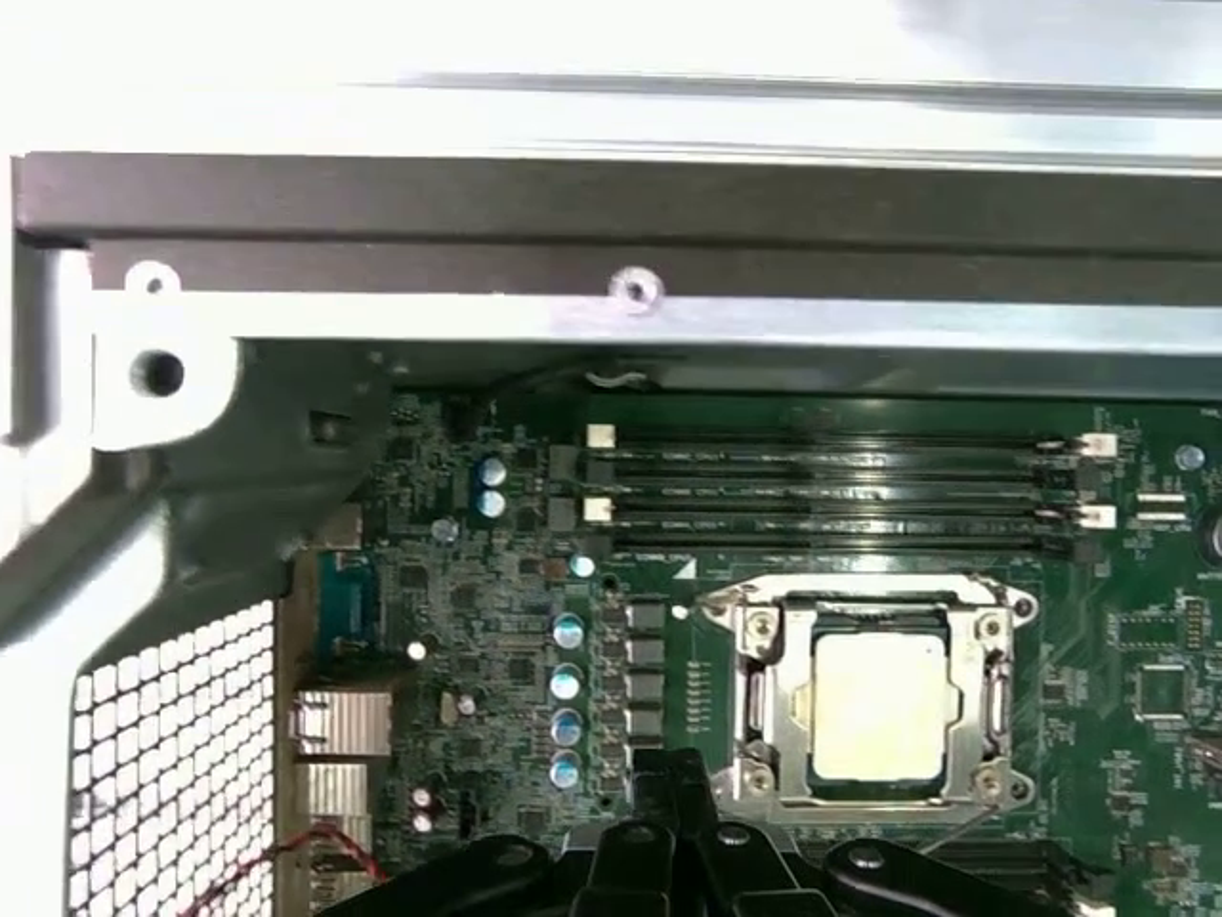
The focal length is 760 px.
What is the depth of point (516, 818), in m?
0.226
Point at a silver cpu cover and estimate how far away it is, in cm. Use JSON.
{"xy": [993, 694], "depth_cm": 22.4}
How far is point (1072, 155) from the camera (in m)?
0.254
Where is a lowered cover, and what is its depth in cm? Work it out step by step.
Pixel: (764, 694)
Edge pixels: (734, 701), (1011, 701)
Span in pixels = 1011 - 734 = 277 px
Physical span ≈ 8.3 cm
Depth = focal length · physical span / span in pixels = 760 · 8.3 / 277 = 22.8 cm
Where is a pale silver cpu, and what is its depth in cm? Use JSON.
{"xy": [879, 702], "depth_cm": 22.1}
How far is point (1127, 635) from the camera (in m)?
0.231
